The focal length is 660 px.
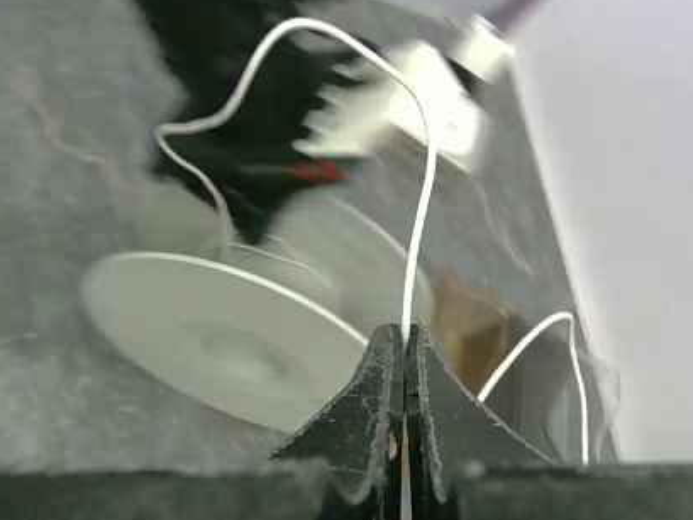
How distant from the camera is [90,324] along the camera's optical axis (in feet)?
1.538

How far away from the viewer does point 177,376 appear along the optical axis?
0.457m

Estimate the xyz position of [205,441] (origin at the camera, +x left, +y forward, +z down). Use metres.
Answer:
(0.098, 0.479, 0.128)

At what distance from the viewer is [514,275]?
0.733 metres

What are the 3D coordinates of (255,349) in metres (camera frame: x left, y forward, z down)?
(0.051, 0.383, 0.051)

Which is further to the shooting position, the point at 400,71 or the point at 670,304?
the point at 670,304

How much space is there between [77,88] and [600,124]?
59.2cm

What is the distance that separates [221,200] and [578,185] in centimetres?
59.2

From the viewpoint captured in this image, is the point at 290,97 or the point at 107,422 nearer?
the point at 290,97

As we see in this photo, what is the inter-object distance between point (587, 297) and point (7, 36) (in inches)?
25.49

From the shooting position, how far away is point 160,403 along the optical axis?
0.473 m

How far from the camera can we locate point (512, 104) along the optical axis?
86.8 cm

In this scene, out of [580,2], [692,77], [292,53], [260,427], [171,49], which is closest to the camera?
[171,49]

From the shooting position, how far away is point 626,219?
0.766m

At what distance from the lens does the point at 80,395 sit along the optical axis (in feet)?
1.471

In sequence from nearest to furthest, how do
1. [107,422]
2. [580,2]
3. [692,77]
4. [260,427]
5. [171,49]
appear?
1. [171,49]
2. [107,422]
3. [260,427]
4. [692,77]
5. [580,2]

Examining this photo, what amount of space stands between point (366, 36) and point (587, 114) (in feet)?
0.984

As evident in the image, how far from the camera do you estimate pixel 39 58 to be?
20.63 inches

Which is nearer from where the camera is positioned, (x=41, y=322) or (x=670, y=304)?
(x=41, y=322)

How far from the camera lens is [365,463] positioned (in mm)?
81

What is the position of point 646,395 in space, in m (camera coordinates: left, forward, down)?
(-0.344, 0.728, 0.156)

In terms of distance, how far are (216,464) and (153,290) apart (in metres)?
0.175
